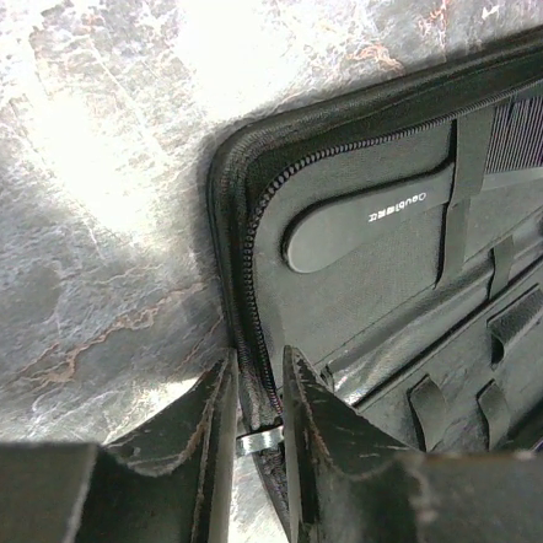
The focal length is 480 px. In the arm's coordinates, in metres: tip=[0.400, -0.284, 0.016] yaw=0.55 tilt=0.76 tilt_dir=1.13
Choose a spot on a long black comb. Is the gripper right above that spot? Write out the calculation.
Long black comb: at (530, 128)
Where the gripper would land: (259, 356)
Gap right in the image: about 0.131 m
Gap up in the image: about 0.055 m
Image right, in the arm's axes = (cos(yaw), sin(yaw)) = (cos(0.55), sin(0.55)) = (0.853, 0.523)
Image up, in the arm's axes = (-sin(yaw), cos(yaw)) = (-0.523, 0.853)
Move = gap right * image right + gap up * image up = 0.131 * (0.853, 0.523) + 0.055 * (-0.523, 0.853) = (0.083, 0.115) m
New position = tip + move = (0.400, -0.284) + (0.083, 0.115) = (0.483, -0.169) m
Length of the move = sqrt(0.083^2 + 0.115^2) = 0.142 m
Lined up (within 0.02 m)? 0.142 >= 0.02, so no
